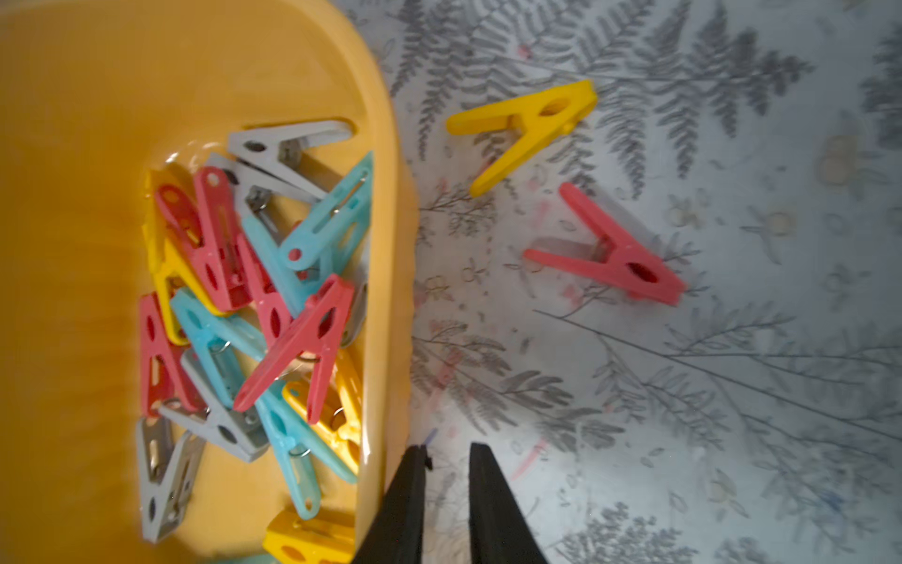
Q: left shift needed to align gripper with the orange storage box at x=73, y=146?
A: Yes
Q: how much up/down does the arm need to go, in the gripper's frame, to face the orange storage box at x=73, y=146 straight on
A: 0.076m up
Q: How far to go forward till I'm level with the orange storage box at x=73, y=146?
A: 0.072m
